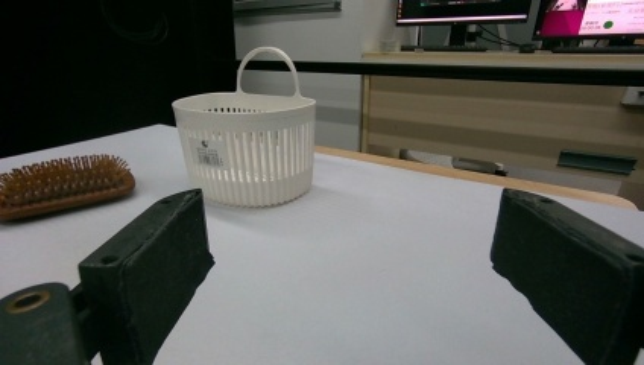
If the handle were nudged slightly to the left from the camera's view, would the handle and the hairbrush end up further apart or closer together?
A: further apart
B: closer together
B
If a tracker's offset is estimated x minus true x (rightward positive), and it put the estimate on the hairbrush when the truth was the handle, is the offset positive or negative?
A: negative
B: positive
A
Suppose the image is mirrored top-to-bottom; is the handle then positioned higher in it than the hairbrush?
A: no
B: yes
A
